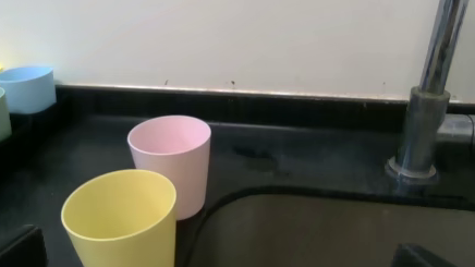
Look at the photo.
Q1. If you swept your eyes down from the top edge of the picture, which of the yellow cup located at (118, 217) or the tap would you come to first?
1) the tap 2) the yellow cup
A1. 1)

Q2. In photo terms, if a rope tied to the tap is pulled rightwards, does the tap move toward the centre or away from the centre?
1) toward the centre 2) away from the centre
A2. 2)

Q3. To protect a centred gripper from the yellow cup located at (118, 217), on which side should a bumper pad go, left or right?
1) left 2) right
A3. 1)

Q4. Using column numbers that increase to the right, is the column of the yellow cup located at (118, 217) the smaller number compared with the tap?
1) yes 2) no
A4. 1)

